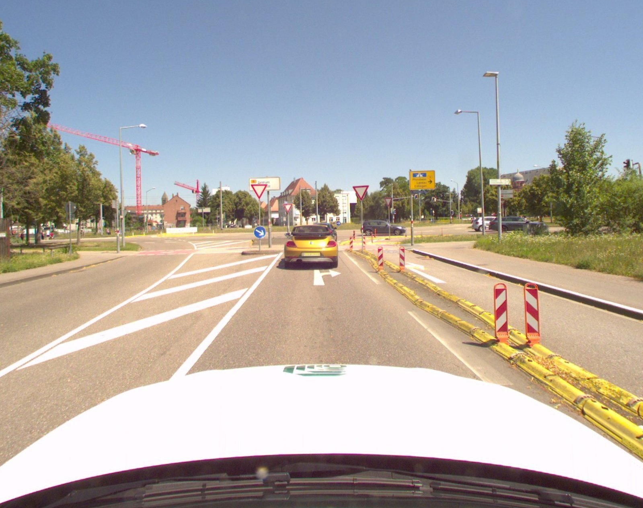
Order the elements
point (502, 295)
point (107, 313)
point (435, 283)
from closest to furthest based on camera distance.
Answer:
point (502, 295), point (107, 313), point (435, 283)

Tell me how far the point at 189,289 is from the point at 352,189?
11.5m

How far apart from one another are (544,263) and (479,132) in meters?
20.9

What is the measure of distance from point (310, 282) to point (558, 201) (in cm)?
1743

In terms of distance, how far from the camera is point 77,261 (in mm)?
18945

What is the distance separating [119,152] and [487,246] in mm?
27783

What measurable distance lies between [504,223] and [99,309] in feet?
111

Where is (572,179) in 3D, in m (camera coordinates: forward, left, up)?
(21.00, -13.34, 3.96)

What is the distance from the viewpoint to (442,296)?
25.8 ft

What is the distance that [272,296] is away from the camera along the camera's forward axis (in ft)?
26.8

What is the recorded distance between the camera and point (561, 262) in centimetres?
1168

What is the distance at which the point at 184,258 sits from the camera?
1894 centimetres

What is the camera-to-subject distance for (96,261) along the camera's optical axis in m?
18.2

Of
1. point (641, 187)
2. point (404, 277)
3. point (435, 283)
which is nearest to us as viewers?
point (435, 283)

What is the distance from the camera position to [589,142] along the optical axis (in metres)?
20.6

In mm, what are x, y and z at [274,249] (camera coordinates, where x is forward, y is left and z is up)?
(21642, 2635, 296)

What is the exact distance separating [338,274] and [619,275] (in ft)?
22.2

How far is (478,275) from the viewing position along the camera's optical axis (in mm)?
10945

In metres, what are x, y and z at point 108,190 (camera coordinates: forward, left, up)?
(33.67, 18.96, 5.60)

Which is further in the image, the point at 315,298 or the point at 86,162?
the point at 86,162

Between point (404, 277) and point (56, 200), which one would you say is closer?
point (404, 277)

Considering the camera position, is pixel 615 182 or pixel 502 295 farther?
pixel 615 182

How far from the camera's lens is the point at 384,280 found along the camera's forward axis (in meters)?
10.2
